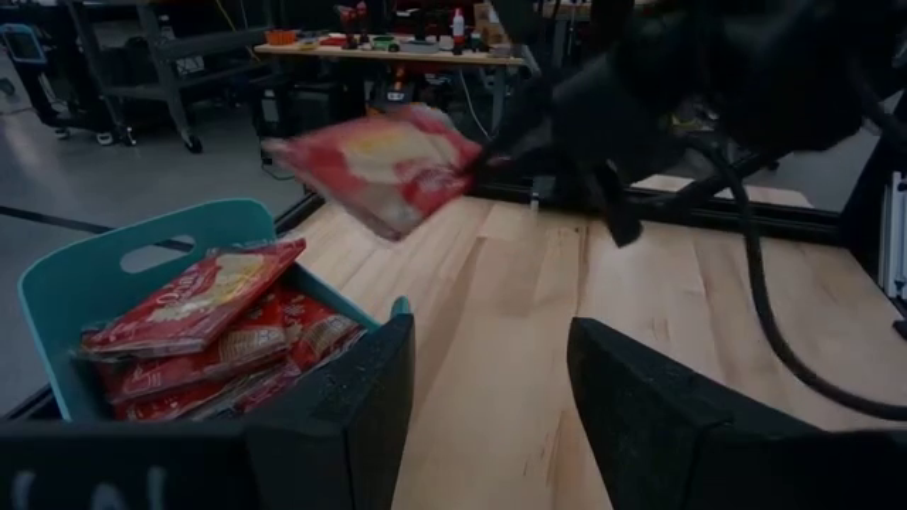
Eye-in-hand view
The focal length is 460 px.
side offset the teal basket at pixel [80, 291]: Left by 11.6 in
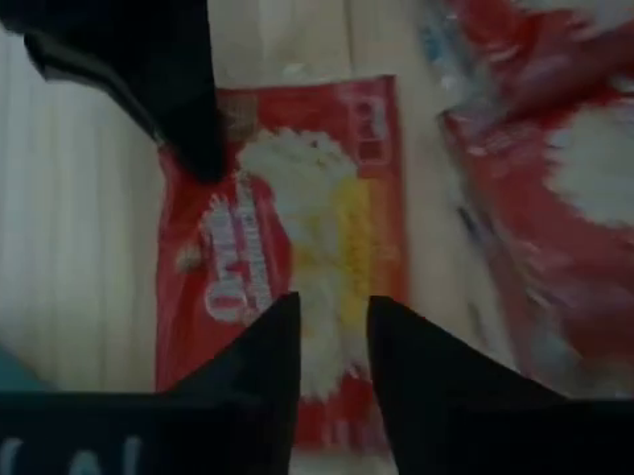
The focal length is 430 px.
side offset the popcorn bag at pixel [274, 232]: Left by 0.8 in
